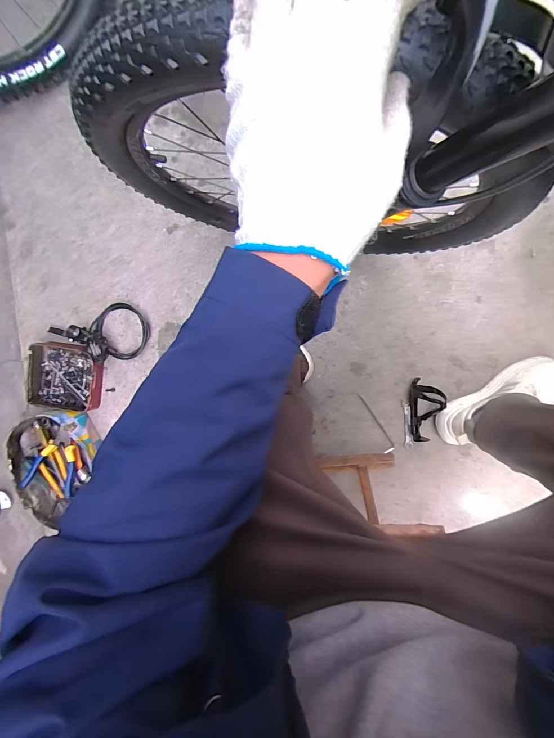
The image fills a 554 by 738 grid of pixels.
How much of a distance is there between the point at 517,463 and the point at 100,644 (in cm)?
61.3

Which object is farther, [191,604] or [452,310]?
[452,310]

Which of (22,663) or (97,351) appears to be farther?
(97,351)

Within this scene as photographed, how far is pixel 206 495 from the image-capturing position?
0.198 metres

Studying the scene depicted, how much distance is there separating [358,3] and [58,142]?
0.873 metres

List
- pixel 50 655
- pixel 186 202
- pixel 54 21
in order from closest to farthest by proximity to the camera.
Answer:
1. pixel 50 655
2. pixel 186 202
3. pixel 54 21

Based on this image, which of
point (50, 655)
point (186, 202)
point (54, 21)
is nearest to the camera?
point (50, 655)

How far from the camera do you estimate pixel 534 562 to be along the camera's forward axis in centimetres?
35.2

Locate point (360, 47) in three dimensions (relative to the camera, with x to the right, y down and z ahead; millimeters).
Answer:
(41, -159, 161)

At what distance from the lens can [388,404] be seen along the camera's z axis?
77.8 cm

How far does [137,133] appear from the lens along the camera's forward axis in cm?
36.4

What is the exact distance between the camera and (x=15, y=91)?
0.667m

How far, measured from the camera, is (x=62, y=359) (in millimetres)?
849

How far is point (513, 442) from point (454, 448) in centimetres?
23.7

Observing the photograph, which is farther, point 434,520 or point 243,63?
point 434,520

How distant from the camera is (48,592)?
0.554ft

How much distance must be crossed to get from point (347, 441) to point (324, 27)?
734mm

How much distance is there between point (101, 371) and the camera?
2.693ft

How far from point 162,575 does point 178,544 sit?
0.019 metres

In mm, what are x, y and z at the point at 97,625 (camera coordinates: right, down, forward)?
(-96, 138, 175)

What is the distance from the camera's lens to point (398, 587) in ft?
1.206

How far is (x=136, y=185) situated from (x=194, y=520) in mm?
489

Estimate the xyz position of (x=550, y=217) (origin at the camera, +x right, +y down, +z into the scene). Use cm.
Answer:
(57.6, -31.8, 68.9)
